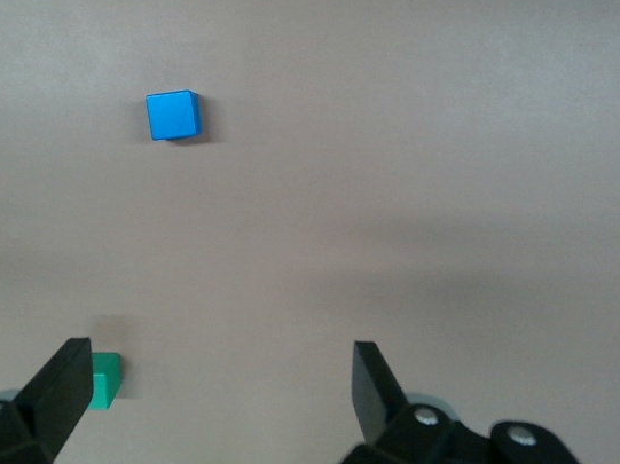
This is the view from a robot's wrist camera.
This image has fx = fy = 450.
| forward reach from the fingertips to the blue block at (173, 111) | 0.329 m |
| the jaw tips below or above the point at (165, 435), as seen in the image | above |
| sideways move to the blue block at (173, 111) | 0.075 m to the left |
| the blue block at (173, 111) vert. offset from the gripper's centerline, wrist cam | 0.108 m up |
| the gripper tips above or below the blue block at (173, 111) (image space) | below |
